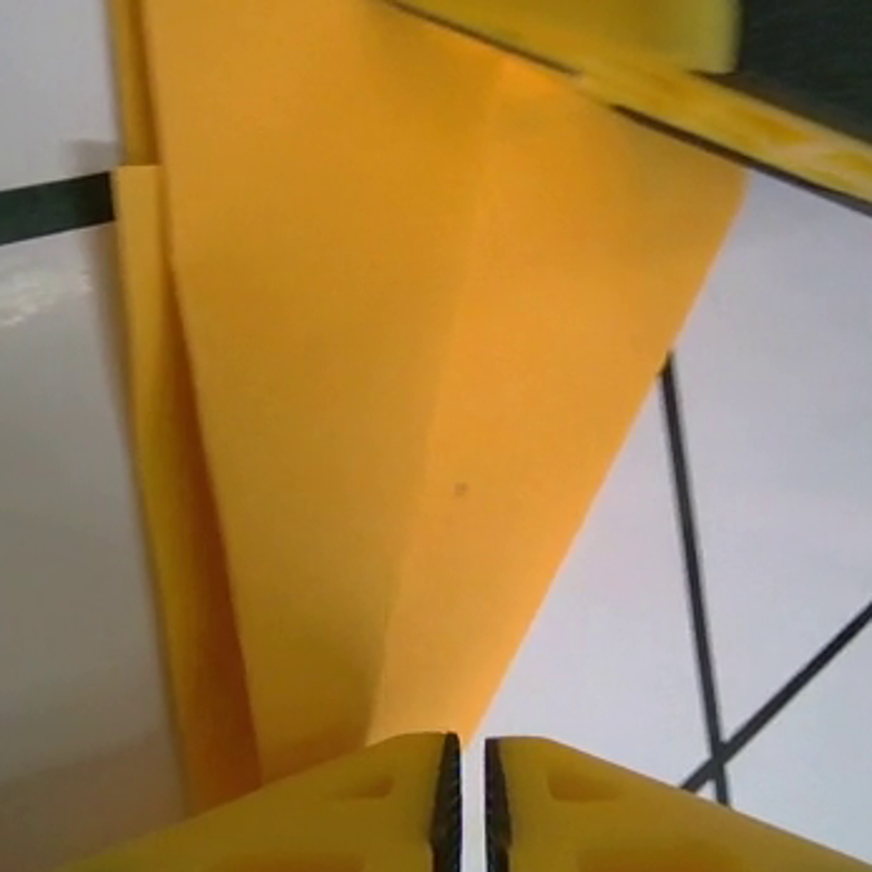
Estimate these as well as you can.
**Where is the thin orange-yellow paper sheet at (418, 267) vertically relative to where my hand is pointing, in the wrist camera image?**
Up: 1.6 inches.

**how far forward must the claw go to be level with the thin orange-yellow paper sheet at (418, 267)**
1.2 inches.

